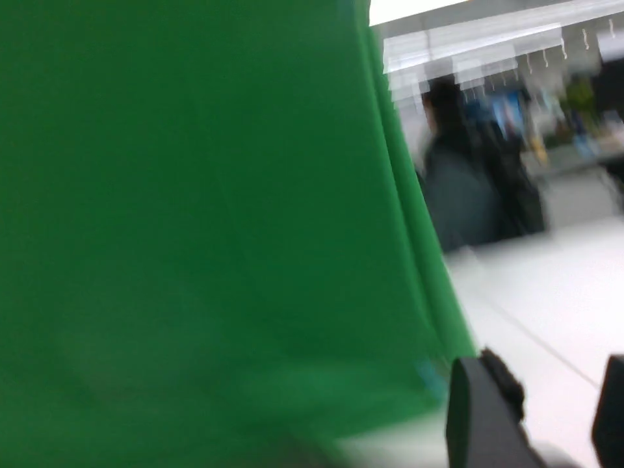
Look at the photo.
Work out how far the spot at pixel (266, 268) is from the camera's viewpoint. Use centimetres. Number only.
57.6
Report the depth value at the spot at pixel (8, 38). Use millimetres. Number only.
498
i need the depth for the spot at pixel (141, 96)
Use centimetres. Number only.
52.1
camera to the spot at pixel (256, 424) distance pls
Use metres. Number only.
0.618
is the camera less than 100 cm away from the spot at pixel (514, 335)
Yes
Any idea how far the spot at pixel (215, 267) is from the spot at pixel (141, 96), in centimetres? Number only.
17.1
